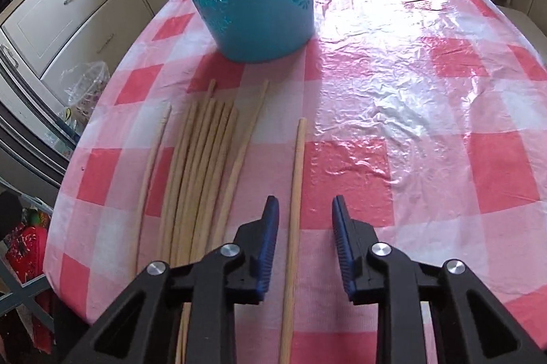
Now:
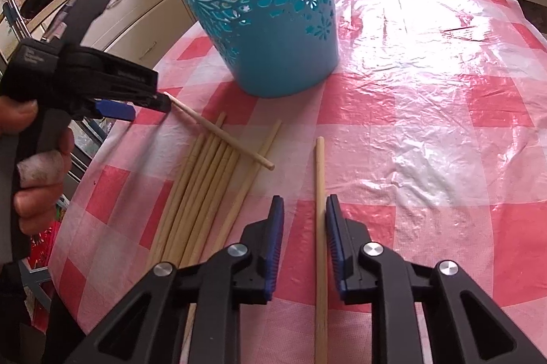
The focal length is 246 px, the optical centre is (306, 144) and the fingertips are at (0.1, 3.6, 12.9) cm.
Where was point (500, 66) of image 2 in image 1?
[457, 30]
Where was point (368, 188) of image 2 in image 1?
[359, 127]
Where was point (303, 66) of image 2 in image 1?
[287, 32]
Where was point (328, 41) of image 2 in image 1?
[308, 11]
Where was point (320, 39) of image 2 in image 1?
[303, 8]
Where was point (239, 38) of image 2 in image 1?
[233, 9]
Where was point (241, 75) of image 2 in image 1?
[228, 44]
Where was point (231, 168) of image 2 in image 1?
[233, 123]
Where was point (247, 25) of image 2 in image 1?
out of view
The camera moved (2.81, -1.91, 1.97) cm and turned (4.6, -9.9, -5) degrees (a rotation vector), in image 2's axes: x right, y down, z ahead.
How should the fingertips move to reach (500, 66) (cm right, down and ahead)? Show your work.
In image 1: (457, 30)
Lens distortion: too large to triangulate
Depth by eye ~ 16.0 cm
Right of the camera ~ 17.3 cm
Down from the camera ~ -7.0 cm
Offset = (right, down, depth) - fingertips = (17.3, -7.0, 16.0) - (0.1, 3.6, 12.9) = (17.2, -10.6, 3.1) cm
Would the fingertips close on that exact spot? no
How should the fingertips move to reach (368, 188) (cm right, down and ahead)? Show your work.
In image 1: (359, 127)
Lens distortion: small
Corrected for the turn = (359, 127) rotated by (-4.6, 9.9, 5) degrees = (406, 153)
Parallax in x = 406 - 368 = 38 px
Pixels from centre = 406 - 306 = 100 px
Depth = (focal length * move right - pixels from centre * move ahead) / parallax = (246 * 2.81 - 100 * 1.97) / 38 = (691.26 - 197) / 38 = 494.26 / 38 = 13.0 cm
Right of the camera = (x - centre x) * depth / focal length = (368 - 306) * 13.0 / 246 = 3.3 cm
Down from the camera = (y - centre y) * depth / focal length = (188 - 144) * 13.0 / 246 = 2.3 cm
Offset = (right, down, depth) - fingertips = (3.3, 2.3, 13.0) - (0.1, 3.6, 12.9) = (3.2, -1.3, 0.1) cm
Would the fingertips close on that exact spot? maybe
